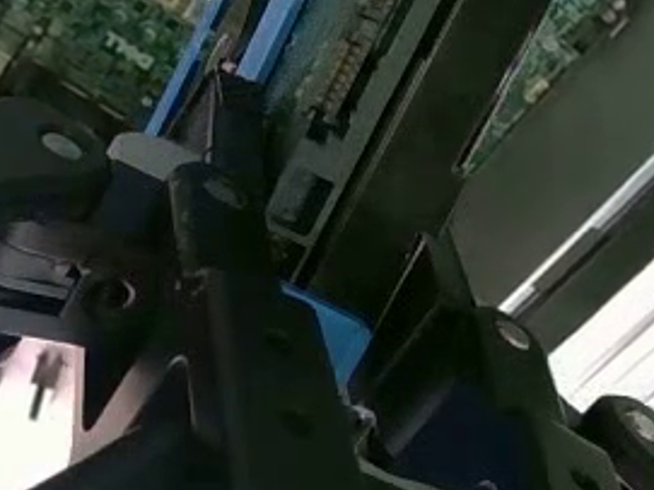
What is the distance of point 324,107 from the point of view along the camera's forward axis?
0.429 ft

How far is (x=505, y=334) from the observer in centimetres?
12.2

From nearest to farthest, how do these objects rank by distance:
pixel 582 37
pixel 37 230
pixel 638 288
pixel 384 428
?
pixel 37 230
pixel 384 428
pixel 582 37
pixel 638 288

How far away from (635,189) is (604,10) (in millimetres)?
147

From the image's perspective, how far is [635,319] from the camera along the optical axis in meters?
0.582

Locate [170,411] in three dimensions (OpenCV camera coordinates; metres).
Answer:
(-0.015, 0.016, 0.091)

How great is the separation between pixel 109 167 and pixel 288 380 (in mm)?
40

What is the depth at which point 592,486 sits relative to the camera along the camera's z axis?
95mm

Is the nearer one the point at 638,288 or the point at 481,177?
the point at 481,177

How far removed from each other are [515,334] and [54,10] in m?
0.391

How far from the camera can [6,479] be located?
66.3cm

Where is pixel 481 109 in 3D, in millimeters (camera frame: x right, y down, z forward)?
(20, -18, 129)

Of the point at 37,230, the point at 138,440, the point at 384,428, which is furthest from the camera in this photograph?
the point at 384,428

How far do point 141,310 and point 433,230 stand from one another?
43 mm

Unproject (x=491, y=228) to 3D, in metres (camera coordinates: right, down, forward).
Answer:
(0.073, -0.008, 0.436)

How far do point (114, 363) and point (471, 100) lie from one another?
57 millimetres

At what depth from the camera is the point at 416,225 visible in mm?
131

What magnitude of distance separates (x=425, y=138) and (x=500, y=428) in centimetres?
4.2

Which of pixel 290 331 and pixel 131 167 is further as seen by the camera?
pixel 131 167

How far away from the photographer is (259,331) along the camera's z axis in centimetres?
9.0

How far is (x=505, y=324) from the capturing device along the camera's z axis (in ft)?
0.410

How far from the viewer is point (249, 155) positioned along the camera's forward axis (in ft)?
0.458

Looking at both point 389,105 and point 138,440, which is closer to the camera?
point 138,440
